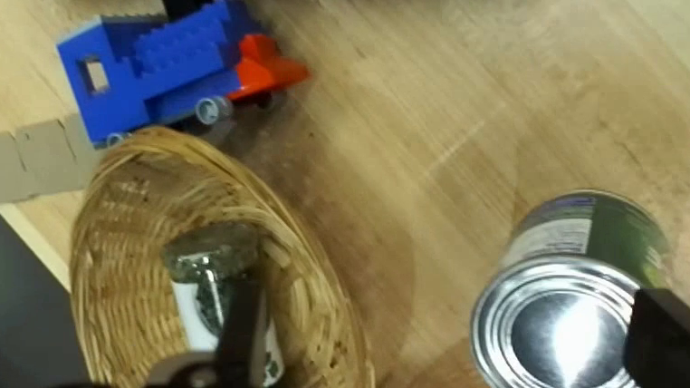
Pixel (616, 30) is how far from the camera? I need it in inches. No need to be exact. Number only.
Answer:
10
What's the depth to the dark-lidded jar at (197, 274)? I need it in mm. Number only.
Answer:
315
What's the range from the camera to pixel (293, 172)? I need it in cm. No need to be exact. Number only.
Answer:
34
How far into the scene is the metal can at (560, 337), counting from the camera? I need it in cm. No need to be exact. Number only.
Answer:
22
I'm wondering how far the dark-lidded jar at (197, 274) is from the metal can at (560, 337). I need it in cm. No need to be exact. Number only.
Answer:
17
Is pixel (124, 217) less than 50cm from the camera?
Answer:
yes
